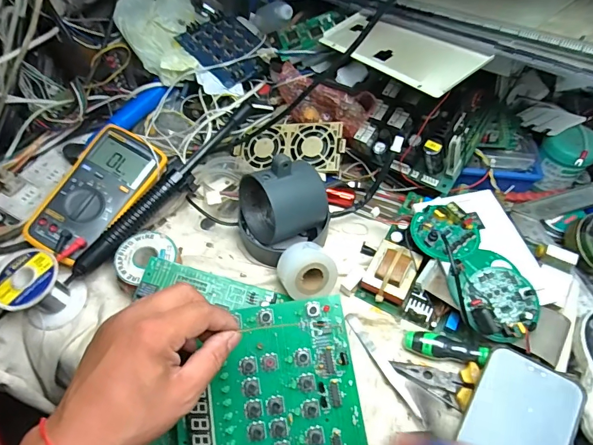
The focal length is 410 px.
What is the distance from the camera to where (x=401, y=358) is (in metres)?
0.426

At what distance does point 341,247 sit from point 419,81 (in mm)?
205

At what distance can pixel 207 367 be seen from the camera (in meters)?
0.291

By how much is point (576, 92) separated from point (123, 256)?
2.010 ft

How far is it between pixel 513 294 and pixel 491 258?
0.043m

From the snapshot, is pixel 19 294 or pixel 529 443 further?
pixel 19 294

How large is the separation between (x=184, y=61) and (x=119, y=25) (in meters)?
0.117

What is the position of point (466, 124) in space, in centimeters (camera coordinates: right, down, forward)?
(20.4, -11.8, 50.3)

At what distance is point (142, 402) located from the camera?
0.820 ft

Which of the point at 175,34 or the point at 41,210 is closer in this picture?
the point at 41,210

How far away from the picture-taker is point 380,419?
38.6cm

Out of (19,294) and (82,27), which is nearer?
(19,294)

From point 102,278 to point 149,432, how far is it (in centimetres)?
26.1

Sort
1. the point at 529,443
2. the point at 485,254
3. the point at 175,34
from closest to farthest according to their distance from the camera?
the point at 529,443, the point at 485,254, the point at 175,34

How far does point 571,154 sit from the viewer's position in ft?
1.632

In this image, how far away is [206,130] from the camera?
547 mm

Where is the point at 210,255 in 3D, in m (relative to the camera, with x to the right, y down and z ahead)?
(-0.105, 0.040, 0.489)

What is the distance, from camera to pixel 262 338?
0.371 m

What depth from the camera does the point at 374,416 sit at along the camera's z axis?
38.9cm

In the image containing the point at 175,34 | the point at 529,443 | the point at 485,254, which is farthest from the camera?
the point at 175,34

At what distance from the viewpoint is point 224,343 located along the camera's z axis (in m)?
0.308

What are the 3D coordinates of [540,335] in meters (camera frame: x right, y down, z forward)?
(0.238, 0.110, 0.410)

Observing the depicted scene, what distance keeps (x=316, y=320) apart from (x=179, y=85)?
42.6 centimetres
